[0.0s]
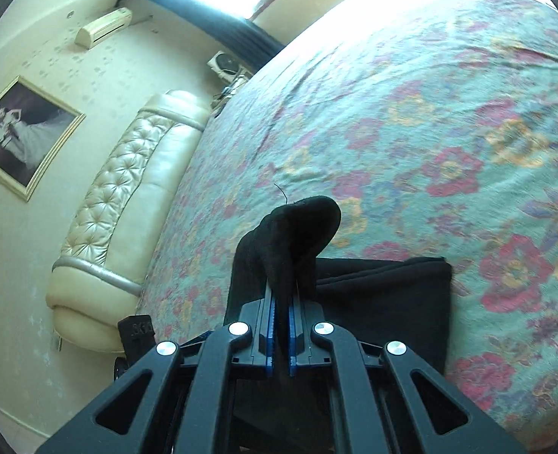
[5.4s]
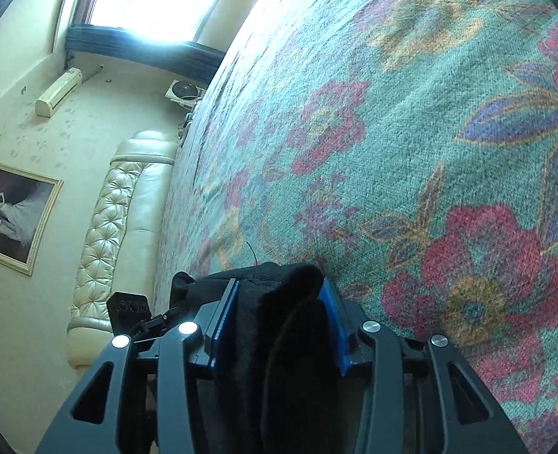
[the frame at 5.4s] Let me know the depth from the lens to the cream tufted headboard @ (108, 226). 48.9 inches
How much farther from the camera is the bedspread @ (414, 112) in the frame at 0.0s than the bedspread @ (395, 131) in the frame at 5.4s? 7.5 inches
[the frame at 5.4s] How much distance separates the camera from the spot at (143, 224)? 51.6 inches
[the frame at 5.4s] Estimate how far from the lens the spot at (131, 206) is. 53.1 inches
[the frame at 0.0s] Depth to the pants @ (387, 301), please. 8.0 inches
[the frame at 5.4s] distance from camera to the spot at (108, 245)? 46.7 inches
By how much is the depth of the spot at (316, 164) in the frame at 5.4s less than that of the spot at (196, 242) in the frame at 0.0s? 23.7 inches
